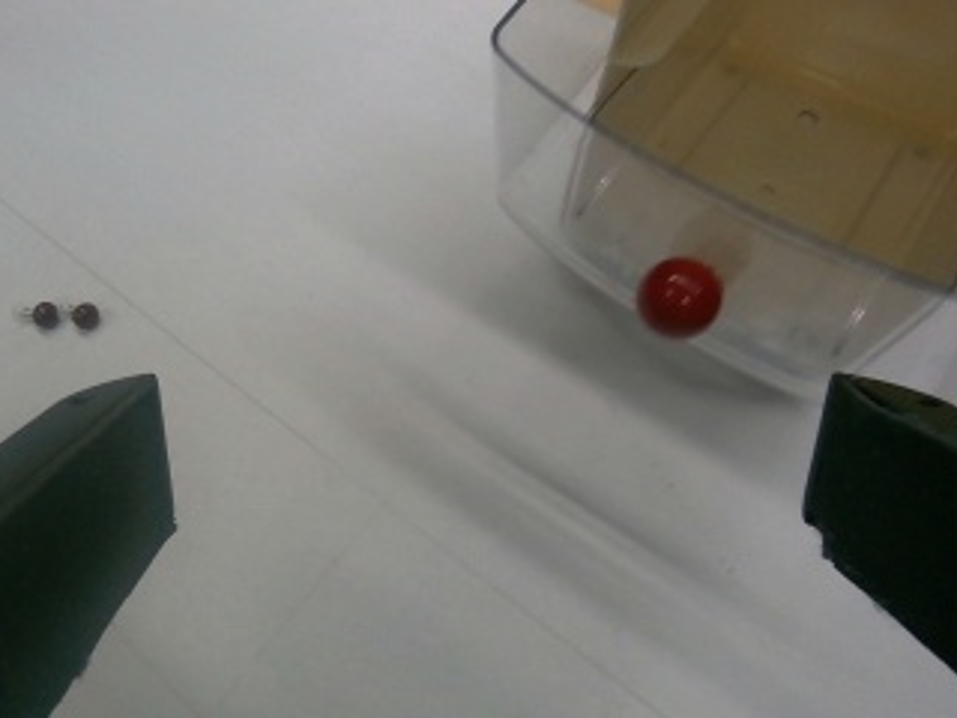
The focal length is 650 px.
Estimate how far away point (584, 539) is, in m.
0.236
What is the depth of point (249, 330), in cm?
28.0
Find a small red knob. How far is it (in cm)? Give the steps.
Location: (677, 294)
Edge pixels: (638, 297), (722, 297)
Size in the image = 722 − 638 = 84 px
Actual size ≈ 1.7 cm
Depth = focal length × actual size / size in the image = 650 × 1.7 / 84 = 13.2 cm
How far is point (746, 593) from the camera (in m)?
0.226
